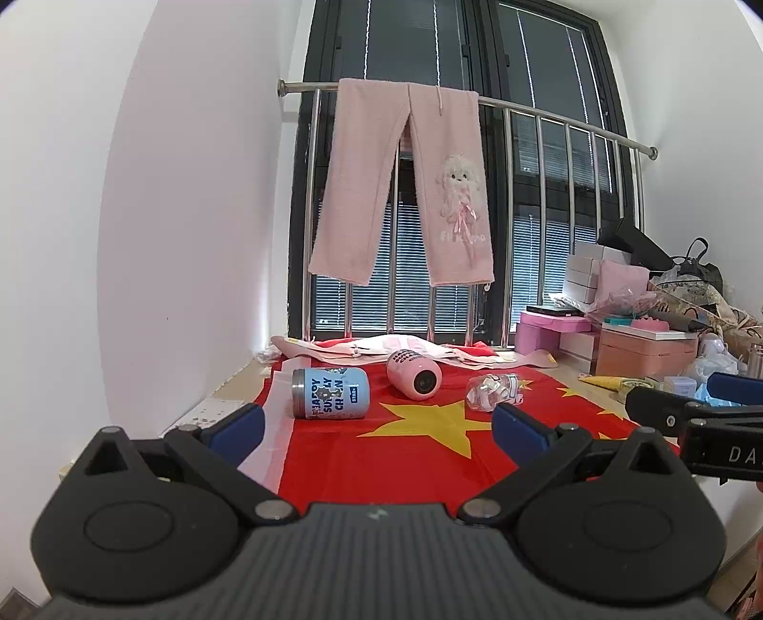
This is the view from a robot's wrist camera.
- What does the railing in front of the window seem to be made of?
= Shiny metal, probably stainless steel
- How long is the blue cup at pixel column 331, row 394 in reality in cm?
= 11.2
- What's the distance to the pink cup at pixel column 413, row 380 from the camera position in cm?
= 60.7
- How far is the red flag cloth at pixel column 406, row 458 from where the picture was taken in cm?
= 40.9
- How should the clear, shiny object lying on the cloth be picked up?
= Grip it gently around its sides so it isn't crushed or dropped.
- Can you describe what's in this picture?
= A black gripper faces a surface covered with a red cloth with yellow stars, where a few cylindrical objects lie, with pink trousers hanging on a railing behind and boxes and bags piled to the right.
